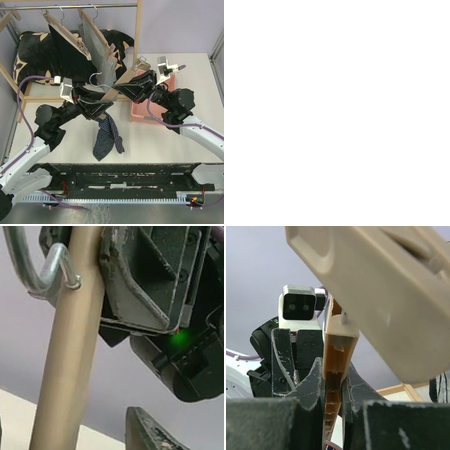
- distance from camera to the point at (151, 253): 19.4 centimeters
- depth of the point at (155, 323): 19.8 centimeters
- line length the point at (199, 334) to the point at (151, 253): 13.8 centimeters
